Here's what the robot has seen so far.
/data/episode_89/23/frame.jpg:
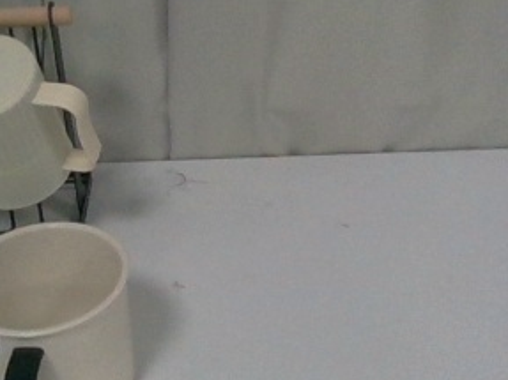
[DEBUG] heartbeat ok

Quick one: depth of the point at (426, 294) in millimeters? 505 mm
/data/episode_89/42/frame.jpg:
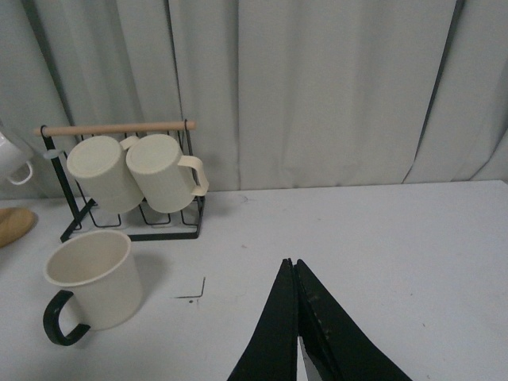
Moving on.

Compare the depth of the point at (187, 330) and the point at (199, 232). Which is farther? the point at (199, 232)
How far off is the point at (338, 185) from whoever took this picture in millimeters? 650 mm
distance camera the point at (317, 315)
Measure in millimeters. 72 mm
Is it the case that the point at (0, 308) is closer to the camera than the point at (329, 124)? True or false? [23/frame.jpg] true
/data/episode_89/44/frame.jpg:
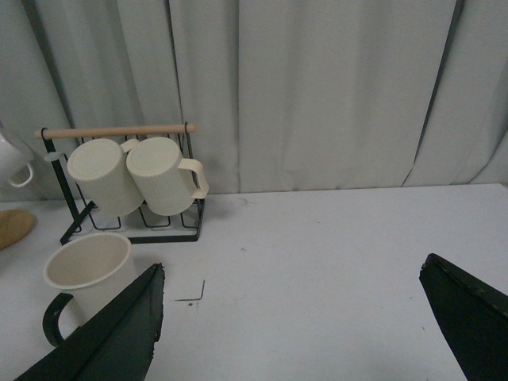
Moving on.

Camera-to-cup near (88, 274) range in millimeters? 402 mm
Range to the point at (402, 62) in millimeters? 492 mm
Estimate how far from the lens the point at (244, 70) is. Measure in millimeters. 489 mm
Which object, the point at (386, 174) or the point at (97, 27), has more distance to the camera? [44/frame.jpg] the point at (386, 174)
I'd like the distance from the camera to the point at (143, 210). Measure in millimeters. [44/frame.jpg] 555 mm
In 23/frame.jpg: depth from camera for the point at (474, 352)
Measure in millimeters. 459 mm
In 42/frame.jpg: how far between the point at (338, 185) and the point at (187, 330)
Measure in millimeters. 415 mm
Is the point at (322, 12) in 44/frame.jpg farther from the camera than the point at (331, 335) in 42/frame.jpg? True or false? true
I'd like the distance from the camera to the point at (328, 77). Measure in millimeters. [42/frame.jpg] 508 mm
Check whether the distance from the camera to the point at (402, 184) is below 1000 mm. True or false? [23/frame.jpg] true
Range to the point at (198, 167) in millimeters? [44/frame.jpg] 433 mm
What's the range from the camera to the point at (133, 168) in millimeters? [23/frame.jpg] 632 mm
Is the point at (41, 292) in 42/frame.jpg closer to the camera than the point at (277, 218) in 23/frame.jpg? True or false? true
